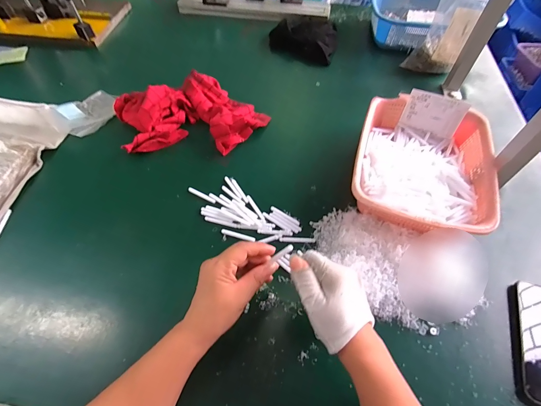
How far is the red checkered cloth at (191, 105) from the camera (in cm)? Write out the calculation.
Edges: (114, 112), (269, 117)
Actual span: about 33.4 cm
Span in pixels = sqrt((269 - 114)^2 + (117 - 112)^2) = 155 px
Focal length: about 290 px
Distance = focal length * actual span / span in pixels = 290 * 33.4 / 155 = 62.5 cm
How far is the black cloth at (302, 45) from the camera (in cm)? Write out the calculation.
Edges: (268, 42), (337, 42)
Actual span: about 19.2 cm
Span in pixels = 337 - 268 = 69 px
Distance = focal length * actual span / span in pixels = 290 * 19.2 / 69 = 80.7 cm
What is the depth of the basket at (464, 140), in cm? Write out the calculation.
Edges: (351, 175), (497, 175)
Actual span: about 26.2 cm
Span in pixels = 497 - 351 = 146 px
Distance = focal length * actual span / span in pixels = 290 * 26.2 / 146 = 52.0 cm
